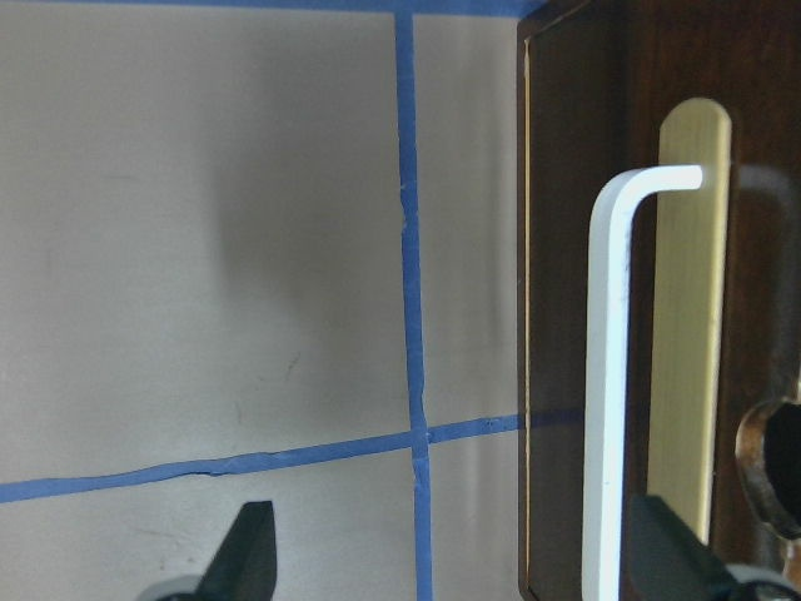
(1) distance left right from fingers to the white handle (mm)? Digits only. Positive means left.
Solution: -55
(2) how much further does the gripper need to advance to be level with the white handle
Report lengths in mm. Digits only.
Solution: 27
